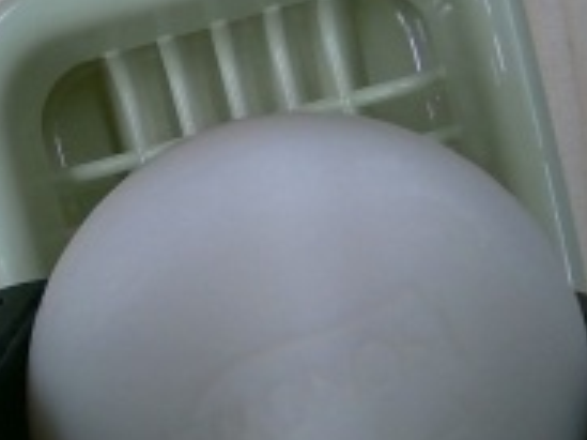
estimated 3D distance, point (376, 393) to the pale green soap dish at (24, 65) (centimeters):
6.8
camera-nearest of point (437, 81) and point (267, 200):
point (267, 200)
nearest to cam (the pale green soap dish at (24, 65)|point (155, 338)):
point (155, 338)
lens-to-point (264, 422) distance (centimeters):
6.5
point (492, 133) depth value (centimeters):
10.8
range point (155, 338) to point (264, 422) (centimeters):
1.3
